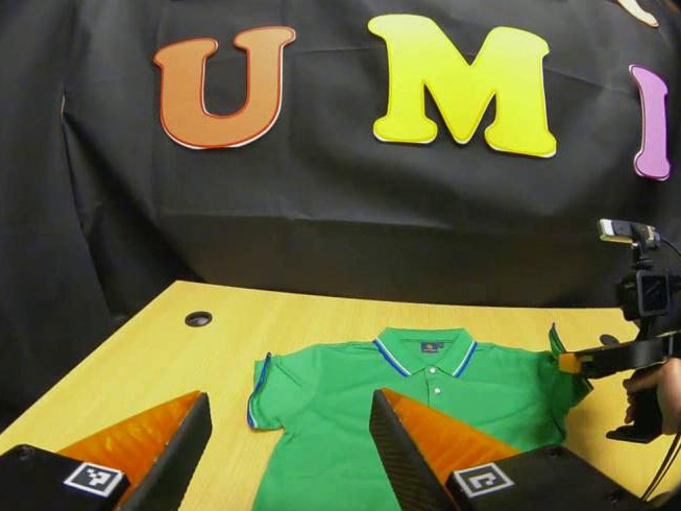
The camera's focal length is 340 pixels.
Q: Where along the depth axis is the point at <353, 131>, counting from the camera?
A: Approximately 53.8 centimeters.
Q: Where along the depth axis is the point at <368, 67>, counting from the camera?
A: Approximately 48.9 centimeters.
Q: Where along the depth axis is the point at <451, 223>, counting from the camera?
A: Approximately 56.8 centimeters.
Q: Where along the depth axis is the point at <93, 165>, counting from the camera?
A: Approximately 55.9 centimeters.
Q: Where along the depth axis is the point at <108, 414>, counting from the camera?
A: Approximately 29.8 centimeters.
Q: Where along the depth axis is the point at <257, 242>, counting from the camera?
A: Approximately 63.9 centimeters.
